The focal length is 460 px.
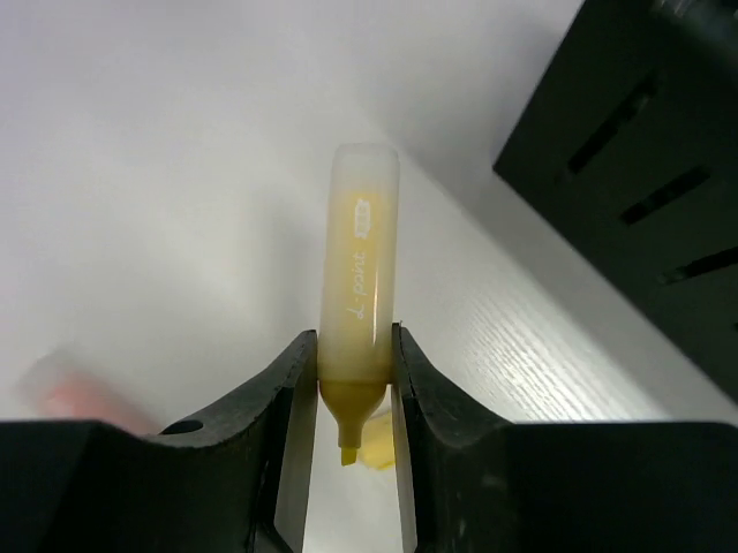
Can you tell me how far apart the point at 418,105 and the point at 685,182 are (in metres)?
0.144

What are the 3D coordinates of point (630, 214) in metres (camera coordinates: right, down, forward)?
(0.104, -0.026, 0.182)

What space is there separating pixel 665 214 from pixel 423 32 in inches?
6.71

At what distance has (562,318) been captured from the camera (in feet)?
0.747

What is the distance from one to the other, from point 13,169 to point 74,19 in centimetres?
9.6

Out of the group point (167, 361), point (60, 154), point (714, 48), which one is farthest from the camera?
point (60, 154)

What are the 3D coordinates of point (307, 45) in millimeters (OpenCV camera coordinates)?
(-37, -134, 259)

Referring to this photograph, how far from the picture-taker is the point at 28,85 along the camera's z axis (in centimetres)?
25.4

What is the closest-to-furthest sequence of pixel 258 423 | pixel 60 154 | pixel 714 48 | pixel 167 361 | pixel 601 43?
pixel 258 423 → pixel 714 48 → pixel 601 43 → pixel 167 361 → pixel 60 154

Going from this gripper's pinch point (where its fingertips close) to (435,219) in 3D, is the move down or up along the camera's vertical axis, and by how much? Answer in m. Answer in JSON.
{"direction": "up", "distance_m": 0.051}

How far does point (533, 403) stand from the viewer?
219mm

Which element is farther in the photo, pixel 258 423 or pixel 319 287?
pixel 319 287

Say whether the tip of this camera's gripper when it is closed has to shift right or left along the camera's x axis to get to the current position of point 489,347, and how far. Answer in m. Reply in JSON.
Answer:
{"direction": "right", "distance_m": 0.064}

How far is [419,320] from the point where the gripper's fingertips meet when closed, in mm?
84

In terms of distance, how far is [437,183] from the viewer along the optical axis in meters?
0.242

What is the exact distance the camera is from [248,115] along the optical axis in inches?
9.85

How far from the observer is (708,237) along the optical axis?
158mm

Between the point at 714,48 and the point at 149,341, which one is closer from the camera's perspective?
the point at 714,48

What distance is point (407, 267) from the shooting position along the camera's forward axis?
0.233 meters

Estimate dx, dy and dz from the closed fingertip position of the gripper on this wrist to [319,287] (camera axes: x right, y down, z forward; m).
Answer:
(-0.021, -0.015, 0.082)

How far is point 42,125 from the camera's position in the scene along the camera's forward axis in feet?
0.819

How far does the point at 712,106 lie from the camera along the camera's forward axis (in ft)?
0.408

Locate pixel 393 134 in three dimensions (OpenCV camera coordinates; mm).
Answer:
(12, -79, 248)

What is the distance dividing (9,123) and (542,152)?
281 millimetres

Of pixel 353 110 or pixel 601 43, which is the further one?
pixel 353 110

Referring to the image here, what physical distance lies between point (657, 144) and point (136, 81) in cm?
25.9

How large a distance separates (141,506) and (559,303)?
222 mm
